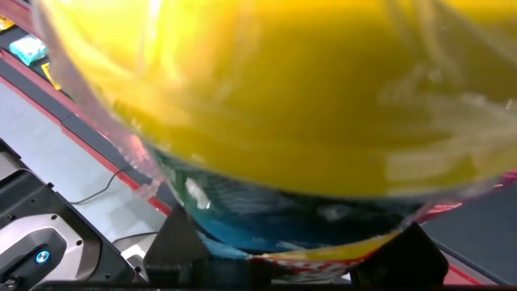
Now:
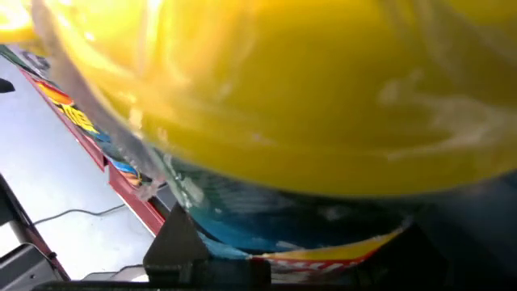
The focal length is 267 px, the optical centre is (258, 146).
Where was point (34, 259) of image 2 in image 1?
[33, 185]
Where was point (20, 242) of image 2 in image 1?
[16, 169]
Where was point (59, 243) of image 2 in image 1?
hidden
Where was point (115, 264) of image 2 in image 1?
hidden
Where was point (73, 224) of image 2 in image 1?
hidden
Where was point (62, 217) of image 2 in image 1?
hidden
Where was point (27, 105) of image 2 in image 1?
out of view
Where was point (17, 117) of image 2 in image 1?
out of view
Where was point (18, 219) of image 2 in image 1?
[10, 152]
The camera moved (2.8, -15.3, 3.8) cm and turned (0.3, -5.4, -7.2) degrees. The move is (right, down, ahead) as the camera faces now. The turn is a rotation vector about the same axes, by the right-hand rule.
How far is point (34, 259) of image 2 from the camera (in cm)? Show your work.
In image 1: (33, 185)
Lens distortion: small
Without the rotation = (33, 185) rotated by (-0.3, 5.4, 7.2) degrees = (70, 159)
Disparity in y = 159 − 259 = -100 px
Pixels from centre = 159 − 146 = 13 px
Depth = (focal length × move down − pixels from centre × move ahead) ÷ disparity = (267 × (-15.3) − 13 × 3.8) ÷ (-100) = (-4085.1 − 49.4) ÷ (-100) = -4134.5 ÷ (-100) = 41.3 cm
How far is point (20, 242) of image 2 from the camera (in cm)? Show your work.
In image 1: (16, 169)
Lens distortion: small
Without the rotation = (16, 169) rotated by (-0.3, 5.4, 7.2) degrees = (57, 142)
Disparity in y = 142 − 242 = -100 px
Pixels from centre = 142 − 146 = -4 px
Depth = (focal length × move down − pixels from centre × move ahead) ÷ disparity = (267 × (-15.3) − (-4) × 3.8) ÷ (-100) = (-4085.1 − (-15.2)) ÷ (-100) = -4069.9 ÷ (-100) = 40.7 cm
